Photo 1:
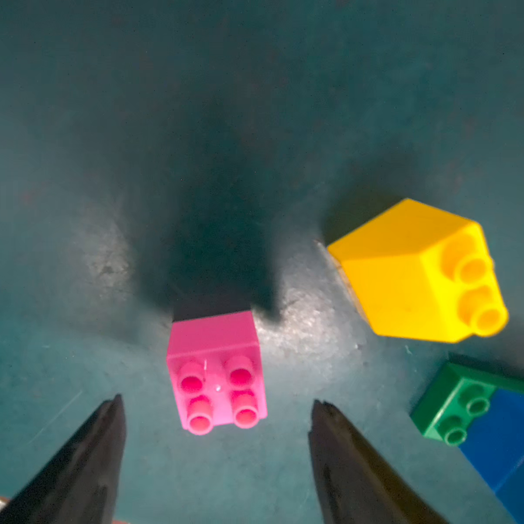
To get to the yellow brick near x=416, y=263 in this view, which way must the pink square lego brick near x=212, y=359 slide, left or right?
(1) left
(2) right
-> 2
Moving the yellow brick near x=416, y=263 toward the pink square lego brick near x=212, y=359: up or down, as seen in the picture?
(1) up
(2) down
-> 2
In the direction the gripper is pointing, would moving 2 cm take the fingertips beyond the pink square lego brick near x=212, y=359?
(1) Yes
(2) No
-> 1
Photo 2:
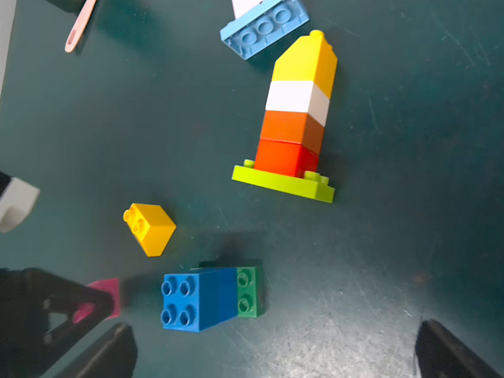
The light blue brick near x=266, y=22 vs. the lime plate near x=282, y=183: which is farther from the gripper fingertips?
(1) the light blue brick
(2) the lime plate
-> 1
